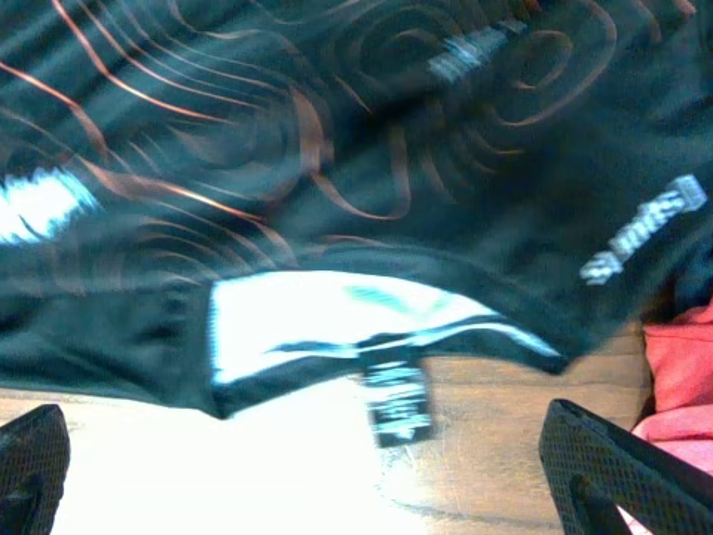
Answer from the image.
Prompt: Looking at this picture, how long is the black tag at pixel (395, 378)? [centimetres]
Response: 4.8 centimetres

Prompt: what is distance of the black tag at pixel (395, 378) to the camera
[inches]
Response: 9.6 inches

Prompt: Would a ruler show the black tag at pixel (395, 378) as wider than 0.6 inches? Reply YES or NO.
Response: YES

